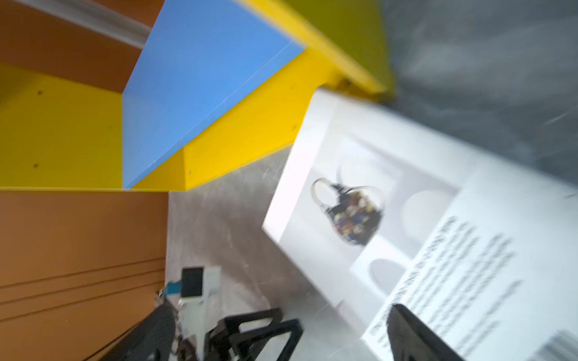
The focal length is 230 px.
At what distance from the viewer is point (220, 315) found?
0.457 metres

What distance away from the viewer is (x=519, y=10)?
18.4 centimetres

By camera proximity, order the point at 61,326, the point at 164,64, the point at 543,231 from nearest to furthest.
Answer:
1. the point at 543,231
2. the point at 164,64
3. the point at 61,326

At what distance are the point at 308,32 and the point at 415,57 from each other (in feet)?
0.485

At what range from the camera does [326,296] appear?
23.9 centimetres

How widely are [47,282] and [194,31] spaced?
69.4 cm

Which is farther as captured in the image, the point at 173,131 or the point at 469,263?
the point at 173,131

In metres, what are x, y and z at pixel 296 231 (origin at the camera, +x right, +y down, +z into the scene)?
(0.008, 0.055, 0.270)

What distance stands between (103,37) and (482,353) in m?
0.894

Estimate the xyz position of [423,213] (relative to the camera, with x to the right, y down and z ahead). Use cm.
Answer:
(10.3, 2.4, 18.3)

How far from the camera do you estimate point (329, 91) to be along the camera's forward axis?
24.9cm

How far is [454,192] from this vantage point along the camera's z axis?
170 millimetres

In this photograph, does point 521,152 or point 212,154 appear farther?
point 212,154

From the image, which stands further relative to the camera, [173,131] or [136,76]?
[136,76]

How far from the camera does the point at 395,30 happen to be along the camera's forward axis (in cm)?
24.6

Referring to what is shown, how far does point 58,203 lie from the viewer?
1.815ft

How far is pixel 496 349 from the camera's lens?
0.152m

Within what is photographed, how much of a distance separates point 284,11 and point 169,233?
684 millimetres

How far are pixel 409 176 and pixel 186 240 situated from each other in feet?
1.785

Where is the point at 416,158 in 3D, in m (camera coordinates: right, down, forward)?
(0.100, -0.016, 0.189)

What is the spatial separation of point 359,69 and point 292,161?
12.6 cm

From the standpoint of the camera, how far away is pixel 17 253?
1.669 ft

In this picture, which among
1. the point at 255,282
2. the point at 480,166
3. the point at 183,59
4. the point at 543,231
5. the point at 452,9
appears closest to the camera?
the point at 543,231
